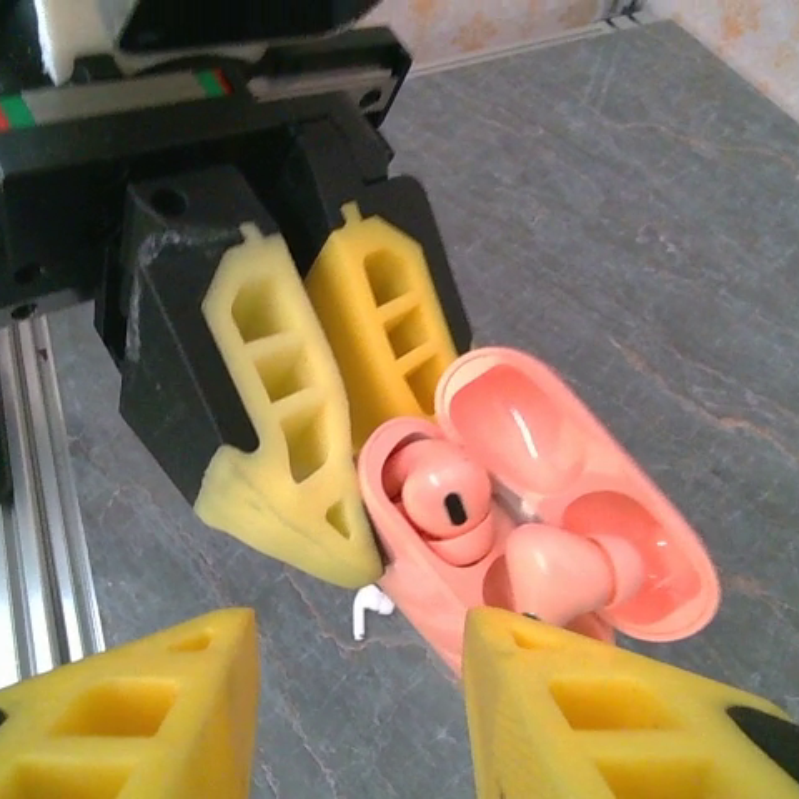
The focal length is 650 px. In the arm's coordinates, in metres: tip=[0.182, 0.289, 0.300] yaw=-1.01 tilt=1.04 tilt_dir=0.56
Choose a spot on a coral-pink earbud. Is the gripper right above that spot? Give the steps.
Coral-pink earbud: at (566, 575)
Where the gripper would land: (360, 773)
Gap right in the image ≈ 0.034 m
Gap up in the image ≈ 0.012 m
Image right, in the arm's axes = (cos(yaw), sin(yaw)) = (cos(-1.01), sin(-1.01)) = (0.532, -0.847)
Image up, in the arm's axes = (-sin(yaw), cos(yaw)) = (0.847, 0.532)
Move = gap right · image right + gap up · image up = 0.034 · (0.532, -0.847) + 0.012 · (0.847, 0.532) = (0.028, -0.022) m
New position = tip + move = (0.182, 0.289) + (0.028, -0.022) = (0.210, 0.267) m
Distance to move = √(0.028² + (-0.022)²) = 0.036 m
Lined up (within 0.02 m)? 0.036 ≥ 0.02, so no
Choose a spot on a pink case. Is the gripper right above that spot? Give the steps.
Pink case: at (505, 406)
Where the gripper would land: (360, 773)
Gap right in the image ≈ 0.026 m
Gap up in the image ≈ 0.043 m
Image right, in the arm's axes = (cos(yaw), sin(yaw)) = (cos(-1.01), sin(-1.01)) = (0.532, -0.847)
Image up, in the arm's axes = (-sin(yaw), cos(yaw)) = (0.847, 0.532)
Move = gap right · image right + gap up · image up = 0.026 · (0.532, -0.847) + 0.043 · (0.847, 0.532) = (0.050, 0.001) m
New position = tip + move = (0.182, 0.289) + (0.050, 0.001) = (0.232, 0.290) m
Distance to move = √(0.050² + 0.001²) = 0.050 m
Lined up (within 0.02 m)? 0.050 ≥ 0.02, so no
